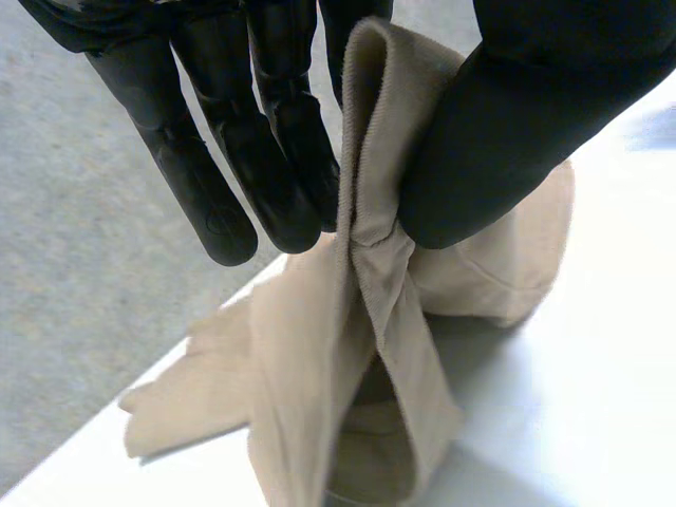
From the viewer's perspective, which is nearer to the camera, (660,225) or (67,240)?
(660,225)

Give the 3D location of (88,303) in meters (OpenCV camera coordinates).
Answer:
(-0.352, 0.065, 0.577)

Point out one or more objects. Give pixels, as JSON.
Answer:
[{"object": "tan cloth", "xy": [370, 275]}]

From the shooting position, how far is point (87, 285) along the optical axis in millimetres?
576

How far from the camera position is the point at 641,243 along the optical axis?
0.247m

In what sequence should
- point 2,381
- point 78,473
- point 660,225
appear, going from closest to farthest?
1. point 660,225
2. point 78,473
3. point 2,381

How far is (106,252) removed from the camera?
0.586 meters

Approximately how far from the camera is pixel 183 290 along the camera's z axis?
0.640 meters

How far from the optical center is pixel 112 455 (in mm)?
438

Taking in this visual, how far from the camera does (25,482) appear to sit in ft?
1.745

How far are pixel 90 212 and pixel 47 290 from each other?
11.9 centimetres

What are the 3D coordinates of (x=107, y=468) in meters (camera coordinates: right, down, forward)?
(-0.236, 0.216, 0.418)

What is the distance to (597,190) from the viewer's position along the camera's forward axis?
316mm

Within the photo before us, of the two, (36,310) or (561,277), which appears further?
(36,310)

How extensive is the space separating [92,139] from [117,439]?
1.303 ft

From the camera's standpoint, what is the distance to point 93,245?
578 mm

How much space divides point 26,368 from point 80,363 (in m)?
0.061

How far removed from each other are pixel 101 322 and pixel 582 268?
59.7cm
